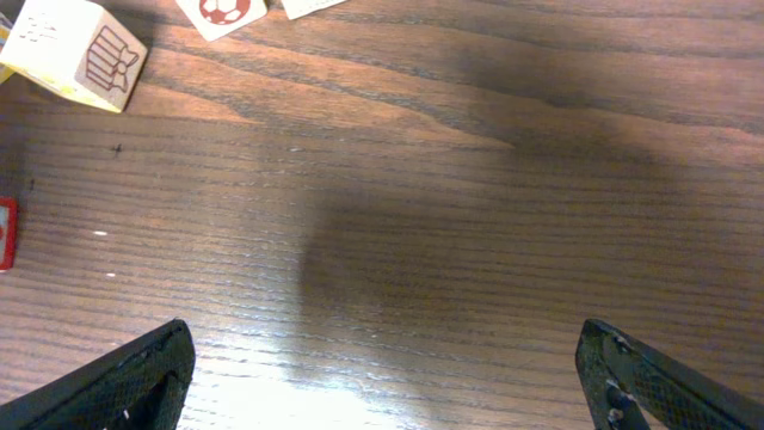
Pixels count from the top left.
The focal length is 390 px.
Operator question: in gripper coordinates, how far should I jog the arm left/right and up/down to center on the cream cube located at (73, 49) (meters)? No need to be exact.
Left by 0.11 metres, up by 0.07 metres.
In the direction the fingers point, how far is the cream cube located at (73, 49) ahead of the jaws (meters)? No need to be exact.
Roughly 0.07 metres.
